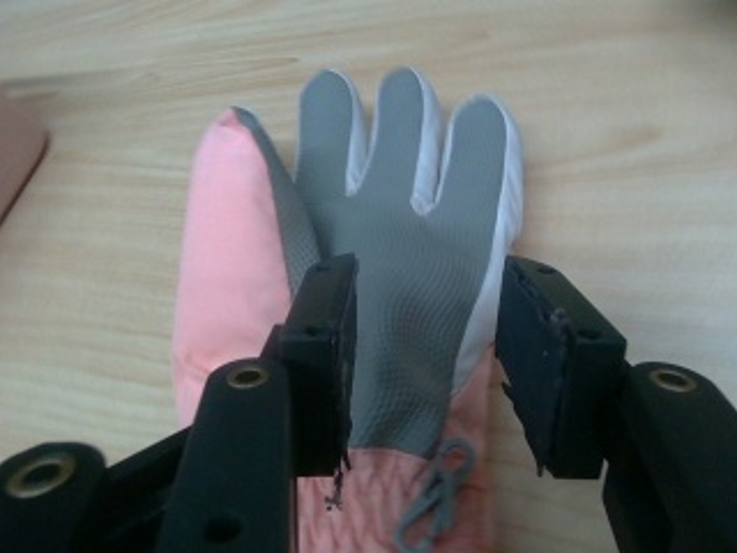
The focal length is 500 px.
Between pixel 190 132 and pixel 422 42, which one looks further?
pixel 190 132

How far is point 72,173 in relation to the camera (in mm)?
276

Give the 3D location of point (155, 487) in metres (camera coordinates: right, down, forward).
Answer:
(-0.027, 0.027, 0.064)

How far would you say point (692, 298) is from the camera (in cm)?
14.4

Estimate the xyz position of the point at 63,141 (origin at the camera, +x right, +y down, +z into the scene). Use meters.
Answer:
(-0.179, -0.079, 0.295)

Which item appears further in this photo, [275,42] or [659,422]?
[275,42]

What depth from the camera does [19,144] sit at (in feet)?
0.91

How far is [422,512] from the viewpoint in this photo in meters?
0.12

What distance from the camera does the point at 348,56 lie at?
24.9 centimetres

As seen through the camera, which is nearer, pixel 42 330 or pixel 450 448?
pixel 450 448

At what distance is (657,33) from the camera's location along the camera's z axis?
0.19 meters

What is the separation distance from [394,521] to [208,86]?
9.66 inches

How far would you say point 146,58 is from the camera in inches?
12.24

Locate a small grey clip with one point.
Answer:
[429, 496]

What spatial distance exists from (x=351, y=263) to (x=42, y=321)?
0.628 ft

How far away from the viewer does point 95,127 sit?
29.1 cm

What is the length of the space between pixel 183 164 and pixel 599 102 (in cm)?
19.0
